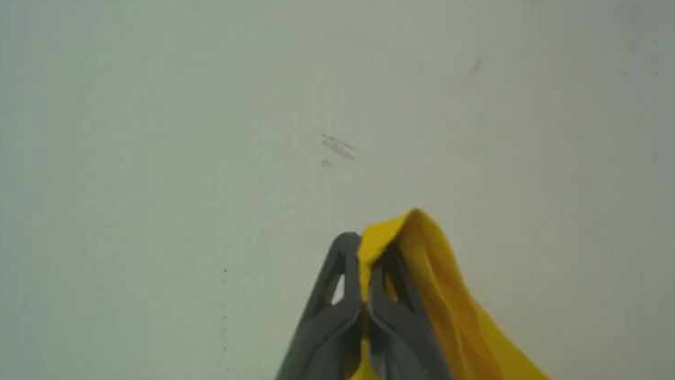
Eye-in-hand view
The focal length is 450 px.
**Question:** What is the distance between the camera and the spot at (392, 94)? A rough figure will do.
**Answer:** about 223mm

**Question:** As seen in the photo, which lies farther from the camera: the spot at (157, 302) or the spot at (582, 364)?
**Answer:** the spot at (157, 302)

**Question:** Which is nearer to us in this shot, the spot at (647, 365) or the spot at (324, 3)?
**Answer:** the spot at (647, 365)

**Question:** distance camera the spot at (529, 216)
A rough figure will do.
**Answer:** about 208mm

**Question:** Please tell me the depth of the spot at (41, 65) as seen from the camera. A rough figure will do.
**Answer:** about 227mm

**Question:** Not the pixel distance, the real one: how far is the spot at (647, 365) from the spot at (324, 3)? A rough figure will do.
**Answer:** about 210mm

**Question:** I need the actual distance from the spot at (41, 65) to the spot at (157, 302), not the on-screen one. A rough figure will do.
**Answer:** about 129mm

